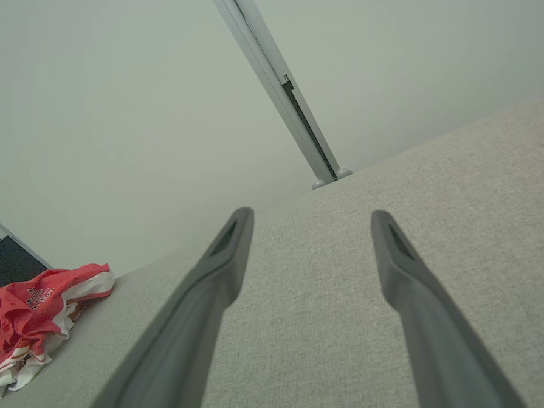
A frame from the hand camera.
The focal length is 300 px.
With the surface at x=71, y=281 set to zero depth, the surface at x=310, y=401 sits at -33.0 cm.
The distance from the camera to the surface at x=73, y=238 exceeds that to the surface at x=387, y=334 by 83.6 cm.
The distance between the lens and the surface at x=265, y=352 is 24.6 cm.
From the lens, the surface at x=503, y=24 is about 49.1 cm away.
